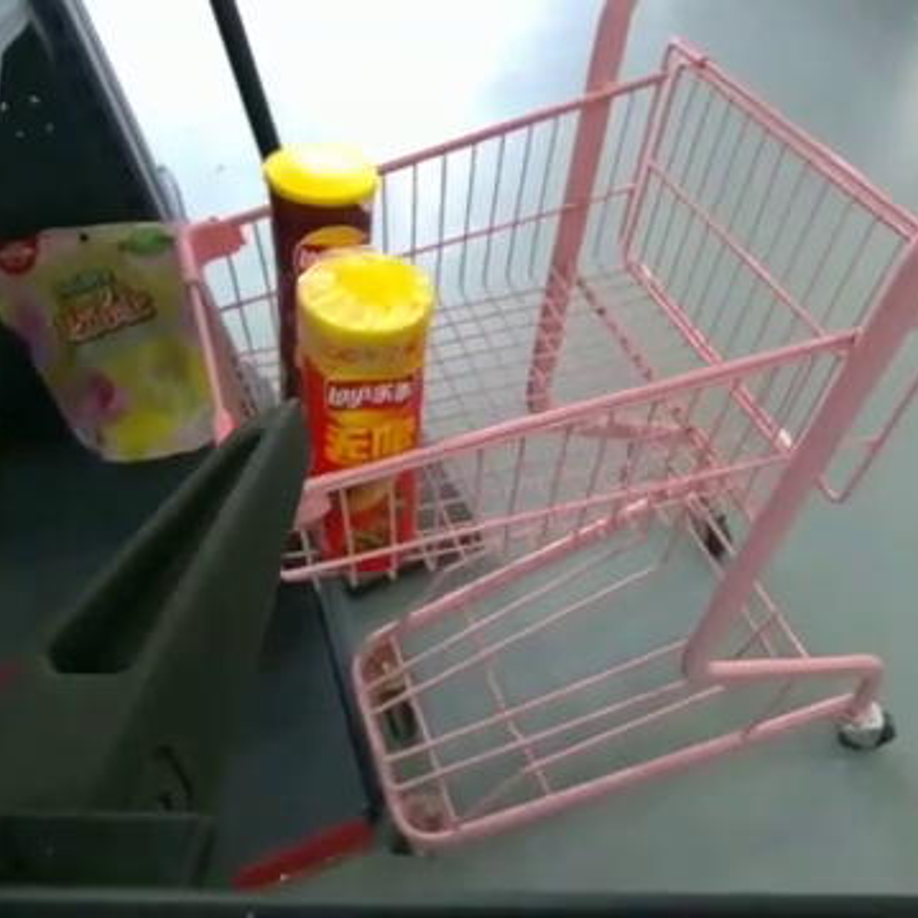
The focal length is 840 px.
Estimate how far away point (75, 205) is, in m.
0.698
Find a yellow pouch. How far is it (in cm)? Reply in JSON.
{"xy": [108, 332], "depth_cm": 69.6}
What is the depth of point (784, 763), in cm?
111.8
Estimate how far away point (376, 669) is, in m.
1.070
